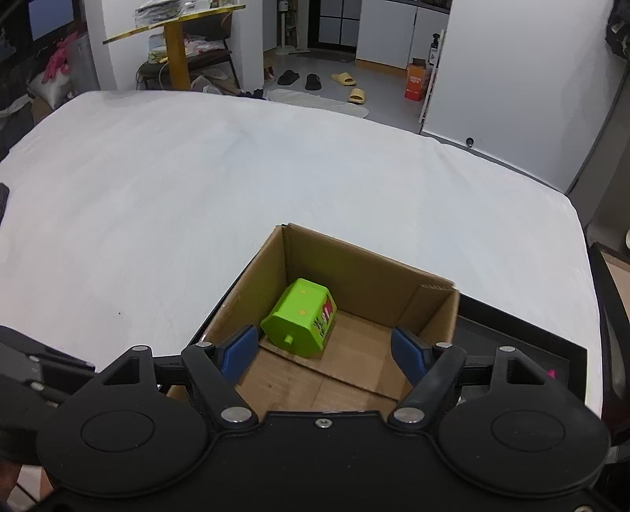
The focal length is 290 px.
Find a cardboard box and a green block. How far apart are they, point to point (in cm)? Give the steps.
Cardboard box: pixel (416, 70), depth ~ 169.3 cm
Green block: pixel (296, 326), depth ~ 23.8 cm
Difference in the image plane ~ 156.8 cm
Depth difference = 169.3 - 23.8 = 145.5 cm
Distance = sqrt(difference in the image plane**2 + depth difference**2) = sqrt(156.8**2 + 145.5**2) = 213.9 cm
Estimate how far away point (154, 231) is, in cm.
37.1
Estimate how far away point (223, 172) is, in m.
0.463
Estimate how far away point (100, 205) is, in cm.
40.1
